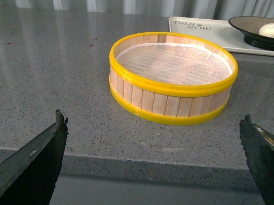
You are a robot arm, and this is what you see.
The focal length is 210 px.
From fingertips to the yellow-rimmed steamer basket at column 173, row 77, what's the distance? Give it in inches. Roughly 10.7 inches.
